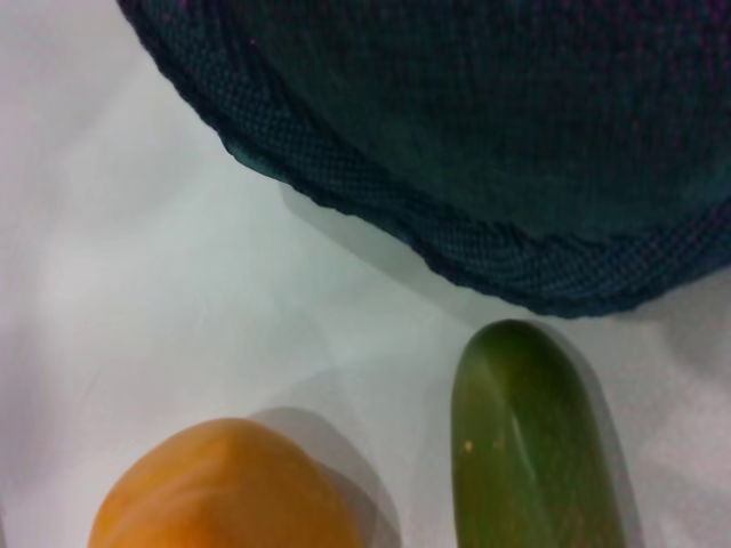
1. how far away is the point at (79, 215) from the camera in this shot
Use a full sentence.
The z-distance from the camera to the point at (79, 215) is 11.5 in.
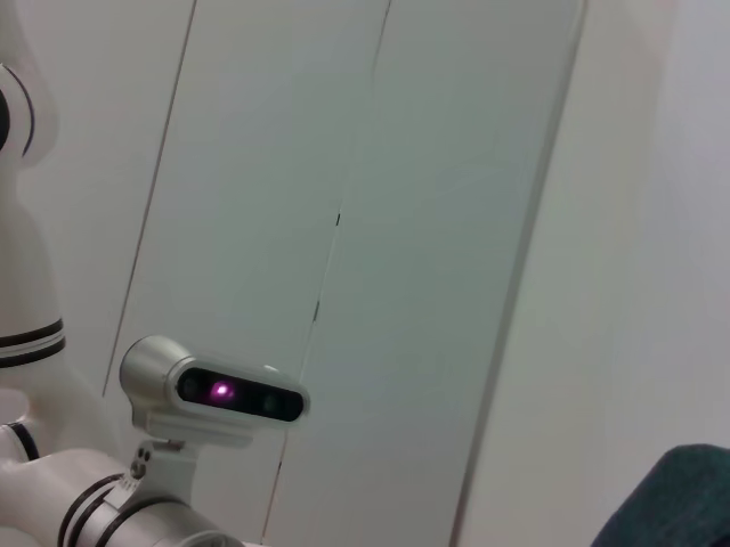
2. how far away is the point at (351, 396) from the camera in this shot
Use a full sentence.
The z-distance from the camera to the point at (351, 396) is 54.9 in.
